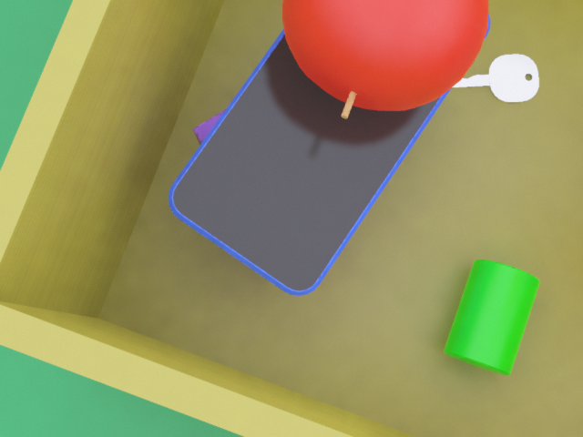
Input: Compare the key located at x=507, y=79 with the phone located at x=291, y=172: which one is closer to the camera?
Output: phone
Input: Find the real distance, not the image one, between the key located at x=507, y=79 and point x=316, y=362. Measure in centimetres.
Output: 17.5
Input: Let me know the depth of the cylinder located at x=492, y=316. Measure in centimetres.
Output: 40.7
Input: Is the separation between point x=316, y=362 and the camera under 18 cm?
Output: no
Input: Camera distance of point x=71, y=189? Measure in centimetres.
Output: 31.9
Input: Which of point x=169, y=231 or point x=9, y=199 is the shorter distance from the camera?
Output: point x=9, y=199
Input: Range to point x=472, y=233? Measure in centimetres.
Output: 44.5
